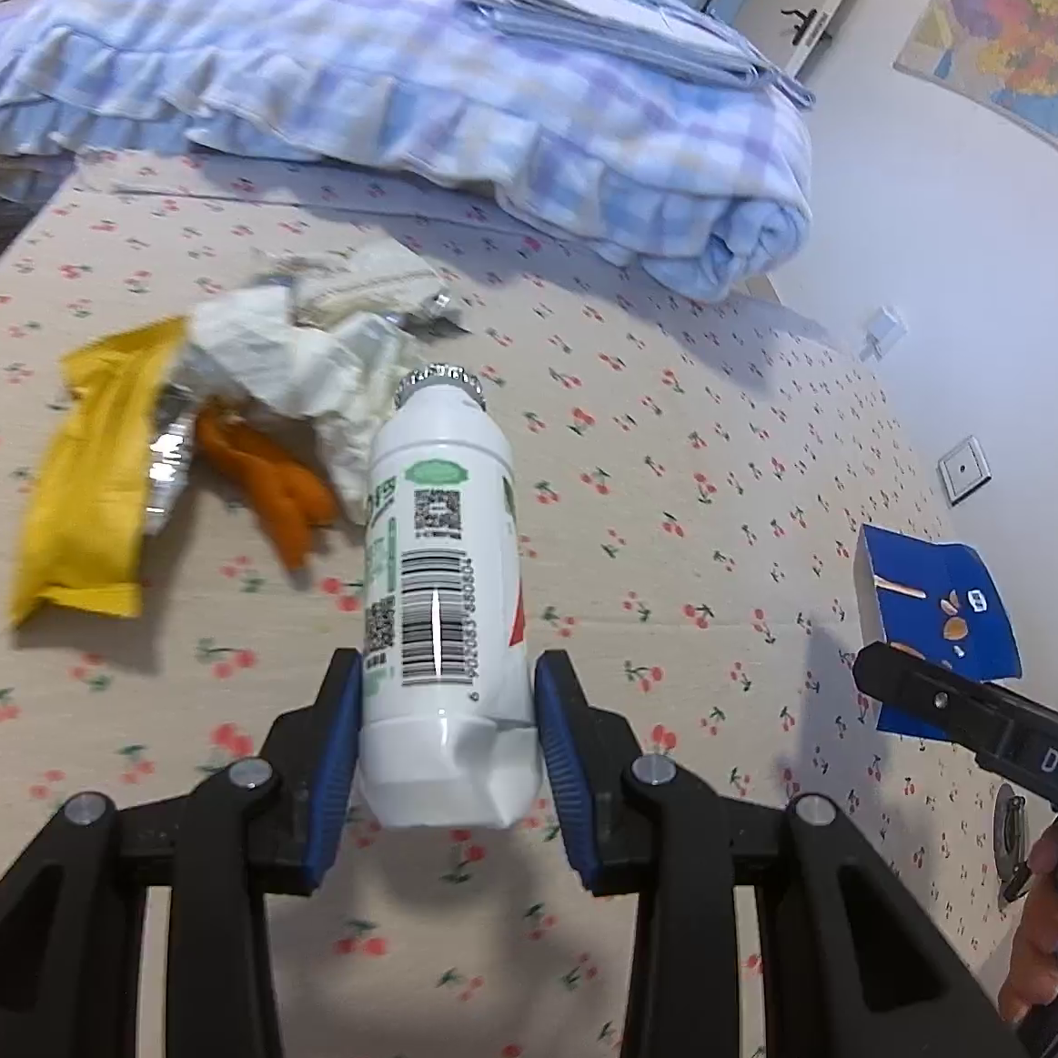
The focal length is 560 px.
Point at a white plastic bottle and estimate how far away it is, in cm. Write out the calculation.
Location: (441, 591)
Opposite edges: (365, 596), (523, 596)
Apparent size = 523 − 365 = 158 px
Real size ≈ 3.3 cm
Distance = focal length × real size / apparent size = 560 × 3.3 / 158 = 11.7 cm
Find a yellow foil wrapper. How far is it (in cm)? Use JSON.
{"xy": [95, 491], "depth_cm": 13.8}
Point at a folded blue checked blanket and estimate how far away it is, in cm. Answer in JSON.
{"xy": [381, 82], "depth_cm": 25.0}
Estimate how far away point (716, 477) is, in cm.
28.4
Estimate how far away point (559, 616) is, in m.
0.206
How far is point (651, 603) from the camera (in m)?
0.224
